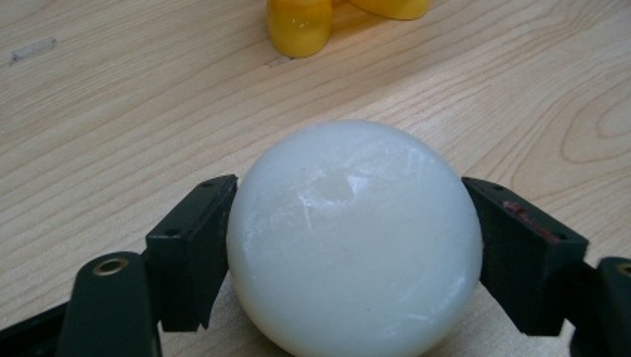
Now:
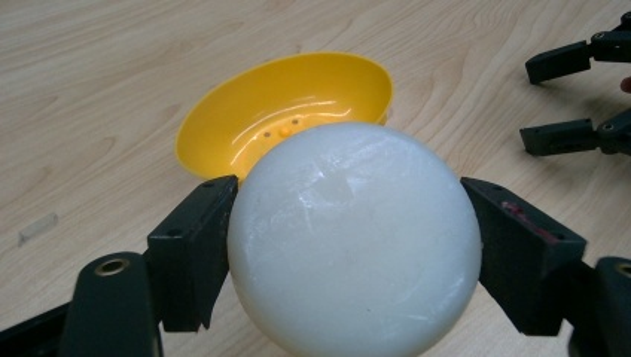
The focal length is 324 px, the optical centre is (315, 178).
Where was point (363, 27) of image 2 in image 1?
out of view
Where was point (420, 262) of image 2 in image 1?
moved
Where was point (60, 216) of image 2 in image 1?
[59, 40]
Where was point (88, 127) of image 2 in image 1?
out of view
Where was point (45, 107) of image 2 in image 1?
out of view
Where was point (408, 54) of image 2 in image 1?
out of view
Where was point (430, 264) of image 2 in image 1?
moved
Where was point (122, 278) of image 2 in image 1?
on the gripper
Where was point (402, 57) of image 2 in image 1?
out of view
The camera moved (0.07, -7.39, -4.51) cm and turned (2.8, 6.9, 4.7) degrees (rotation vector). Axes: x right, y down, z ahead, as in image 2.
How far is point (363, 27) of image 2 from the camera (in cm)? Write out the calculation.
Same point in image 1: out of view, so can't triangulate
Depth ~ 30.4 cm
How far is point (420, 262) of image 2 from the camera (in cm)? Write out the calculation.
Same point in image 1: it moved, so can't triangulate
Depth ~ 7.2 cm
